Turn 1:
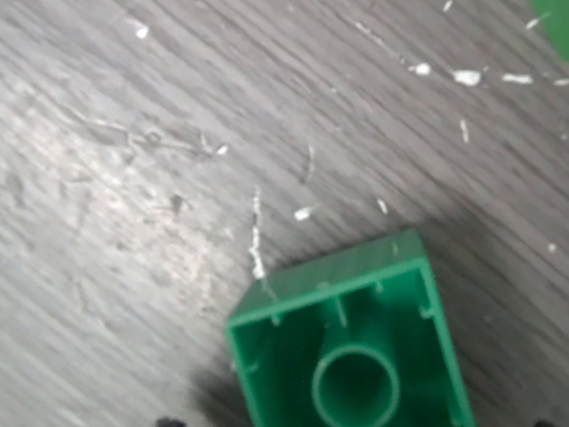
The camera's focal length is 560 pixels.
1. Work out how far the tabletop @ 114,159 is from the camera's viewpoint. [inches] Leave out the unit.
4.2
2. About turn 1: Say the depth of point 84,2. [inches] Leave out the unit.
4.1
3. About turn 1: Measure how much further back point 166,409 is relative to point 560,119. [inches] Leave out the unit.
1.0
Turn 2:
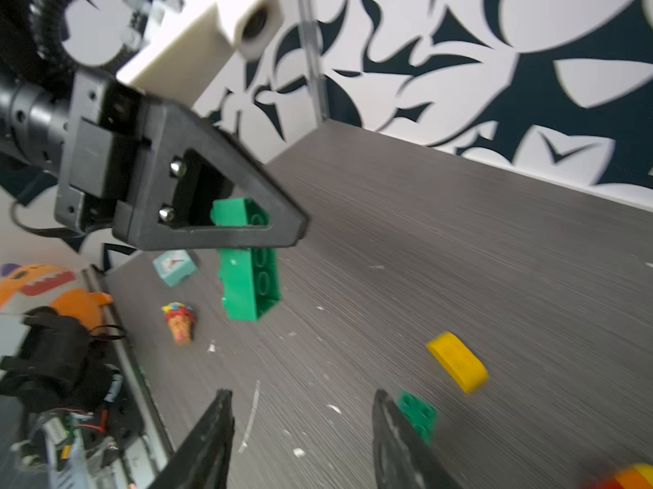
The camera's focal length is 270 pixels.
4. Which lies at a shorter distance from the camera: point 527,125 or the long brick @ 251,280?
long brick @ 251,280
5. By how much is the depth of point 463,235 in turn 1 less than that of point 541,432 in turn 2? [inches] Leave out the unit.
7.9
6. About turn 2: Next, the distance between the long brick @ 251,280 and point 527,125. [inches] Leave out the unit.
24.2
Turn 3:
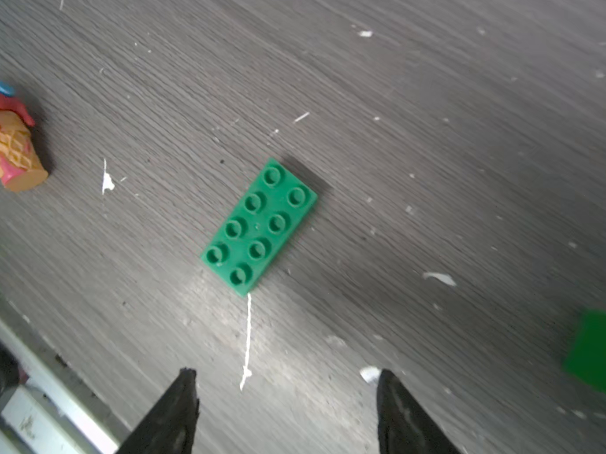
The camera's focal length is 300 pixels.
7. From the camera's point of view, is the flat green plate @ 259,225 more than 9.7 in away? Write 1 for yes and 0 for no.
0
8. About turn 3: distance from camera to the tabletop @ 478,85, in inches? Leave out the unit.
6.2
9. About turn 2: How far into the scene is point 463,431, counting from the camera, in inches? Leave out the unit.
12.0
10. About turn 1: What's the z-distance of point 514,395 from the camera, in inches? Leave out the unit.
4.0
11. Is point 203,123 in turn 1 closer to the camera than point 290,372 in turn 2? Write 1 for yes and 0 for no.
1
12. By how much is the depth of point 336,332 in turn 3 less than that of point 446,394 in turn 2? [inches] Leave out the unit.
6.6
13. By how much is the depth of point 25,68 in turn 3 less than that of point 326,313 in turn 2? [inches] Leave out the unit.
9.2
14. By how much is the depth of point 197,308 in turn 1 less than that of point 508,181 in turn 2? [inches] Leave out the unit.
17.5
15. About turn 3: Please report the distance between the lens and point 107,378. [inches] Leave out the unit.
7.0
